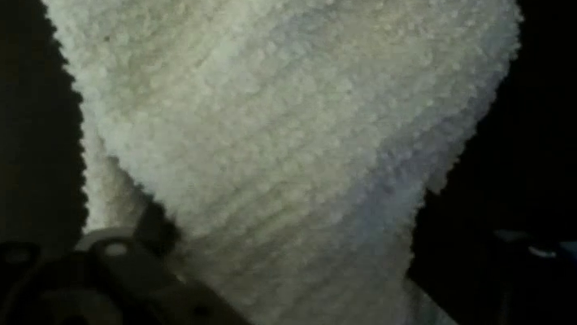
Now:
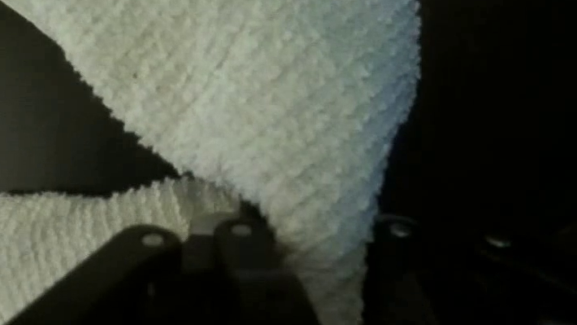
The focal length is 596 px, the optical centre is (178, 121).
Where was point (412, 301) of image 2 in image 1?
on the gripper
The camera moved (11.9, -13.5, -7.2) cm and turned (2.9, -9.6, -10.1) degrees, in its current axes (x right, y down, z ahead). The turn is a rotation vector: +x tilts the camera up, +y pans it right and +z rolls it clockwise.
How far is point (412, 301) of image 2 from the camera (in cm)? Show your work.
In image 1: it moves with the camera, so can't triangulate
Depth by eye ≈ 10.2 cm
